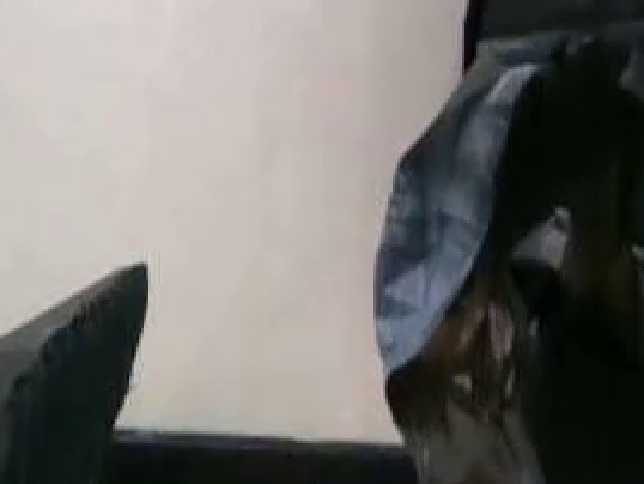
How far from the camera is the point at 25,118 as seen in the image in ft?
1.743

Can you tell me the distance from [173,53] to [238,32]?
0.043 metres

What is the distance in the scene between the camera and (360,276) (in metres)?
0.568

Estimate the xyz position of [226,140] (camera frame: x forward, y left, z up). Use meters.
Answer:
(0.533, 0.061, 0.050)

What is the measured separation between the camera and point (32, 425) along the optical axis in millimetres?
91

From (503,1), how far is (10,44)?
31.1 centimetres

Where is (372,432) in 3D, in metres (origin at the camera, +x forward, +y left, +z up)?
(0.617, -0.044, -0.116)

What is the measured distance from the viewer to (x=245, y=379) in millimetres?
601

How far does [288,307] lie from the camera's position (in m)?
0.578

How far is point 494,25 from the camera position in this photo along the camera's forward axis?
43.5 cm

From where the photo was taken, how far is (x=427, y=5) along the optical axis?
0.499m

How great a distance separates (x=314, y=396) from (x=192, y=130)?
18.4cm

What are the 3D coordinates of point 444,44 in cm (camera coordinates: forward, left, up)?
(50.7, -8.3, 9.6)

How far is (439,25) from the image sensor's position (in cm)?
50.3

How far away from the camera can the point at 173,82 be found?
52.0 cm
